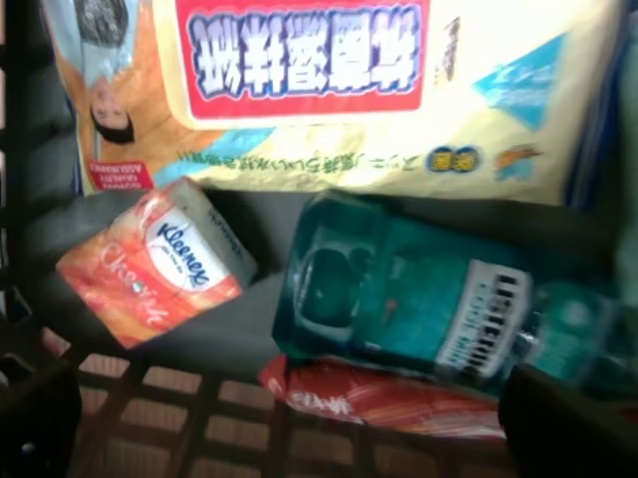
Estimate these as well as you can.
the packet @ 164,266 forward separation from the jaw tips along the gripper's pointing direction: 8.6 cm
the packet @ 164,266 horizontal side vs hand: Left
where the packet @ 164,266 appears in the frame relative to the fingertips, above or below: Above
